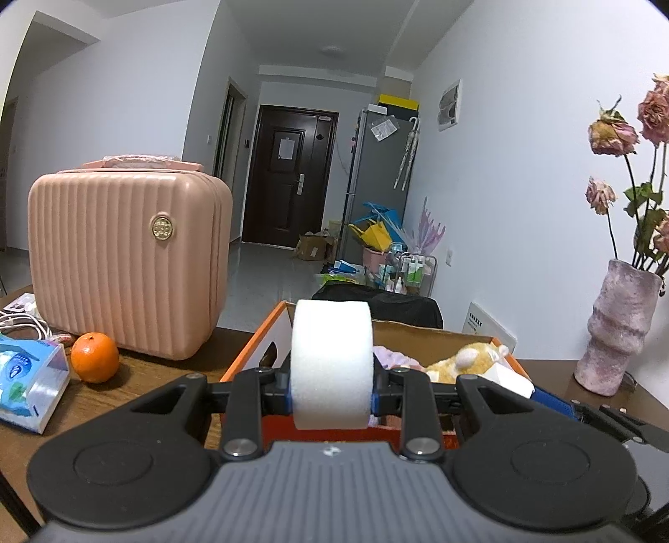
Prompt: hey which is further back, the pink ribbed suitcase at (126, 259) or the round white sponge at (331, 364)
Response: Given the pink ribbed suitcase at (126, 259) and the round white sponge at (331, 364), the farther one from the lens is the pink ribbed suitcase.

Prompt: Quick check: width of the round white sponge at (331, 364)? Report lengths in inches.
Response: The round white sponge at (331, 364) measures 1.2 inches across.

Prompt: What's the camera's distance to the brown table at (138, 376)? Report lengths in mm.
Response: The brown table at (138, 376) is at a depth of 313 millimeters.

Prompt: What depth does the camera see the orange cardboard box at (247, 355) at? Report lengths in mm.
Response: Along the camera's viewing axis, the orange cardboard box at (247, 355) is 294 millimeters out.

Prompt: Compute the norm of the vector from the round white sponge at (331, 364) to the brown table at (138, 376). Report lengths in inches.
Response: Measured point to point, the round white sponge at (331, 364) and the brown table at (138, 376) are 12.7 inches apart.

